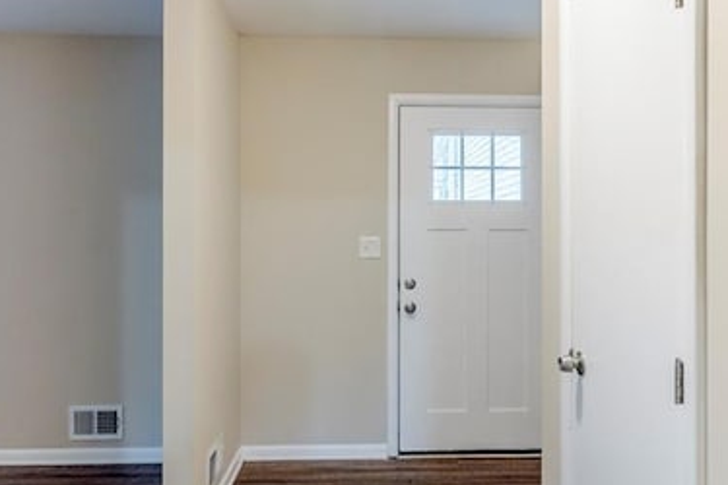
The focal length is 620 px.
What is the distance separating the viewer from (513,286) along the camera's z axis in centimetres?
342

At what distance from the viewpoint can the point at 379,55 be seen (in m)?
3.39

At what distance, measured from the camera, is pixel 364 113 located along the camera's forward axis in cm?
339

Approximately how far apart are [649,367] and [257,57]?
8.86 feet

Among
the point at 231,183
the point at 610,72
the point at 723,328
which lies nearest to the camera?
the point at 723,328

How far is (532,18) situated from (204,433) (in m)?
2.44

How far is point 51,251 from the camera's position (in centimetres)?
336

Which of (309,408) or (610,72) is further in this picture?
(309,408)

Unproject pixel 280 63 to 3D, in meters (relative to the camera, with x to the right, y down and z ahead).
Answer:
(-0.45, -0.98, 3.37)

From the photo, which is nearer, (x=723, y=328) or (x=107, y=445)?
(x=723, y=328)

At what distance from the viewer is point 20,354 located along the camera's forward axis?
3370 mm

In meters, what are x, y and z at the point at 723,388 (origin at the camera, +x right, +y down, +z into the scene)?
(0.61, 0.25, 1.05)

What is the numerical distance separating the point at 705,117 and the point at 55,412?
3416 mm

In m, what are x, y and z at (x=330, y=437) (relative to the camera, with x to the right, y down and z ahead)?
(-0.18, 1.06, 3.44)

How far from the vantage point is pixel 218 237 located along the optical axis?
288cm

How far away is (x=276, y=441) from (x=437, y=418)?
2.91 ft

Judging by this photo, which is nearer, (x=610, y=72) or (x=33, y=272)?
(x=610, y=72)

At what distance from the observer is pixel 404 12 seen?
9.70 feet

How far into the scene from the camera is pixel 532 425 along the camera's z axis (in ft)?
11.3

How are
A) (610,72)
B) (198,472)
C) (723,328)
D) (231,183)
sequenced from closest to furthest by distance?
(723,328) < (610,72) < (198,472) < (231,183)

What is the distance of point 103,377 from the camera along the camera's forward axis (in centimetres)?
338

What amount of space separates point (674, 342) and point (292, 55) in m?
2.68

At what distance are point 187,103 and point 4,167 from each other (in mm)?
1561
